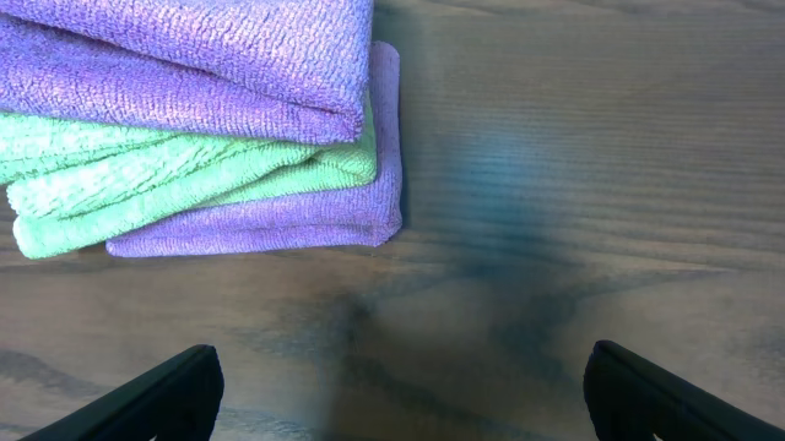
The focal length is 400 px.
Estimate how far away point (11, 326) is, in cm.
18.8
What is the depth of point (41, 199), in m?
0.155
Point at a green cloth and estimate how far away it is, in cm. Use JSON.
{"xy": [160, 172], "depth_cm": 15.2}
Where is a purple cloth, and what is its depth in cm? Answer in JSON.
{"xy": [350, 216], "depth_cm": 17.7}
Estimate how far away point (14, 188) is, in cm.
15.7
